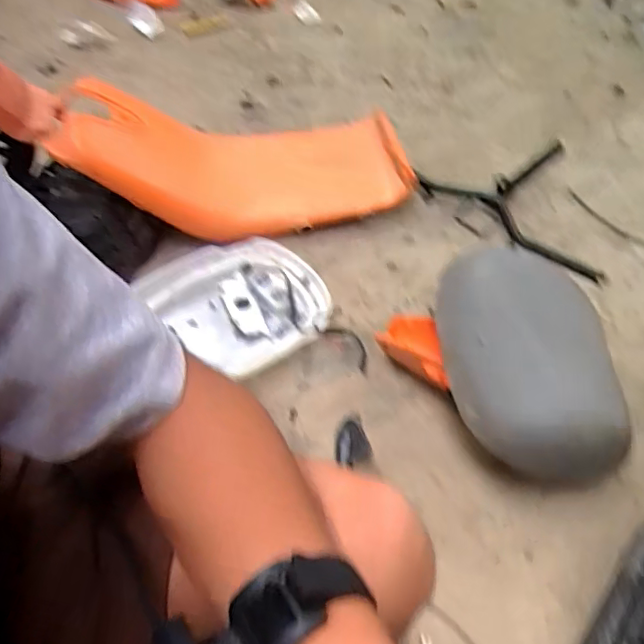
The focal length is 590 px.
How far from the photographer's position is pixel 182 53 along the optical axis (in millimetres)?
1459

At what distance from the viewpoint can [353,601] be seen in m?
0.25

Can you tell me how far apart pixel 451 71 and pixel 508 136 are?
0.843 ft

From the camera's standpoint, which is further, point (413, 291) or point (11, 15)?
point (11, 15)

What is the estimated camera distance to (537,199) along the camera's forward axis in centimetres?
124.0

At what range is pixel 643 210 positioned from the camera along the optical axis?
1.29m

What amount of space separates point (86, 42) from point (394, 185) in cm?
94.0

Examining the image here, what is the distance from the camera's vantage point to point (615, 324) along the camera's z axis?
1.00m

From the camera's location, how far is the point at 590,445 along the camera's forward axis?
2.442 feet

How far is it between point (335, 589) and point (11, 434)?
17.8 cm

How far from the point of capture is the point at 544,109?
1356 mm

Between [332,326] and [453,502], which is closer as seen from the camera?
[453,502]

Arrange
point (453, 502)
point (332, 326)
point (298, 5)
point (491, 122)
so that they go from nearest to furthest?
point (453, 502) → point (332, 326) → point (491, 122) → point (298, 5)

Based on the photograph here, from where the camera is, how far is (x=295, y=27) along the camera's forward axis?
5.033 ft

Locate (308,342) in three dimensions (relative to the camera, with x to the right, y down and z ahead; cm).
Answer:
(-2.2, 3.3, 95.7)

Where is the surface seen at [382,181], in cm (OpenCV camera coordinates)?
(11.1, -25.7, 108.1)

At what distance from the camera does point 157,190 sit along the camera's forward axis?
3.285 ft

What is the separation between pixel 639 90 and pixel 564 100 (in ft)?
0.91

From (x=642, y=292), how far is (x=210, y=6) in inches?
50.99

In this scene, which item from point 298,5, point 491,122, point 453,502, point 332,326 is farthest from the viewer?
point 298,5

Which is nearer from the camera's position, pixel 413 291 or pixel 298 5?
pixel 413 291

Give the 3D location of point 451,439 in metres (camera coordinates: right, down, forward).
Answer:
(0.195, 0.176, 0.887)

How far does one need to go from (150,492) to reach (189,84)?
49.78 inches
